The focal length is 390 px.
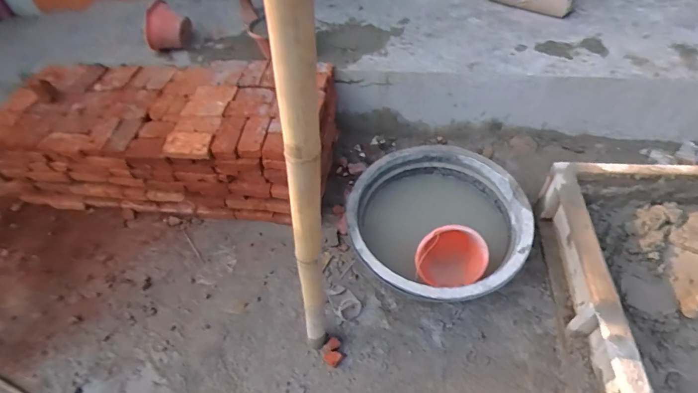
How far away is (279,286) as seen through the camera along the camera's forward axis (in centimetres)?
172.9

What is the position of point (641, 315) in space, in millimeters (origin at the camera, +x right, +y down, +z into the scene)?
(1074, 435, 1421)

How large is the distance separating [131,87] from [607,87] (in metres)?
2.617

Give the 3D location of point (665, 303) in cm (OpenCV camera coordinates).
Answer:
(115.8, 39.2, 141.6)

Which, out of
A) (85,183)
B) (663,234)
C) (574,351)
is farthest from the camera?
(85,183)

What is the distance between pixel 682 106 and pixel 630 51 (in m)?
0.373

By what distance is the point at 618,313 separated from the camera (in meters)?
1.120

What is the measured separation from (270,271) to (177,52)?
1672mm

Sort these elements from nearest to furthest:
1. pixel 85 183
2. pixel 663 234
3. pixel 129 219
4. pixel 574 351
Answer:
pixel 574 351 < pixel 663 234 < pixel 85 183 < pixel 129 219

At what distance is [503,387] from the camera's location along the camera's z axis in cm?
138.3

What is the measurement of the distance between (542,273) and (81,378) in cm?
189.7

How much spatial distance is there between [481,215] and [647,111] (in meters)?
1.014

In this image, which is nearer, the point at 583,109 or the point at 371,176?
the point at 371,176

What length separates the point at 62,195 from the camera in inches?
70.23

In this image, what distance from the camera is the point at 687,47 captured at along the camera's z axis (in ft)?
6.336

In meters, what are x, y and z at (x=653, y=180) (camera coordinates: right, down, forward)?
(1.199, -0.062, 1.524)

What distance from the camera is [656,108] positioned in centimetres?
191.0

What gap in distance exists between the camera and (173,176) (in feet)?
5.970

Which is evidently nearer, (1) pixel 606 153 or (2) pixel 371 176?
(2) pixel 371 176

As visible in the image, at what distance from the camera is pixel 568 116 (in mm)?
2026

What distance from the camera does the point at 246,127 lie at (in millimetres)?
1762

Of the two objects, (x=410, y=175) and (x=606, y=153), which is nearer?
(x=410, y=175)

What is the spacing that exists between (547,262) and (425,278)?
586 mm
